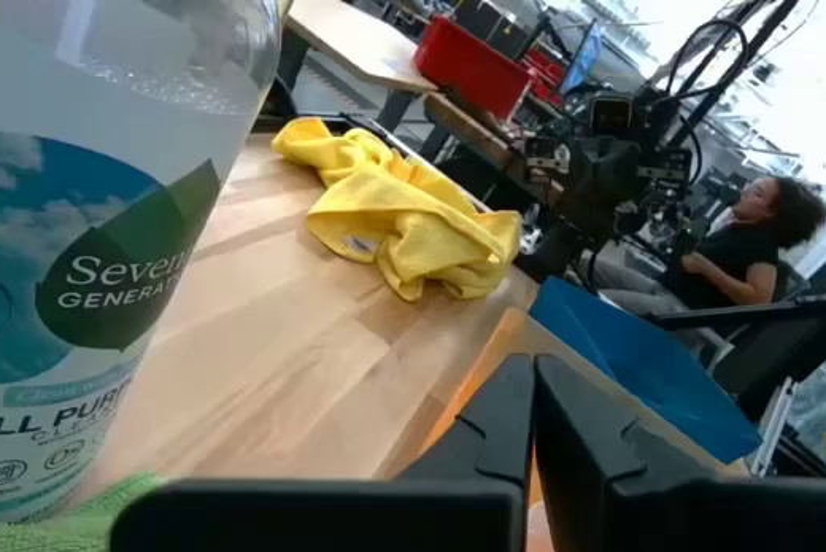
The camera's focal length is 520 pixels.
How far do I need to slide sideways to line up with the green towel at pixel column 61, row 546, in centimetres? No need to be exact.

Left: 15 cm

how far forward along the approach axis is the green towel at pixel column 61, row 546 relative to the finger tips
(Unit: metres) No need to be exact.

0.03 m

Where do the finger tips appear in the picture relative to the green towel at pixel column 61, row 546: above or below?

Above

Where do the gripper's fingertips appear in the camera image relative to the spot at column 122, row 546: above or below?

Above

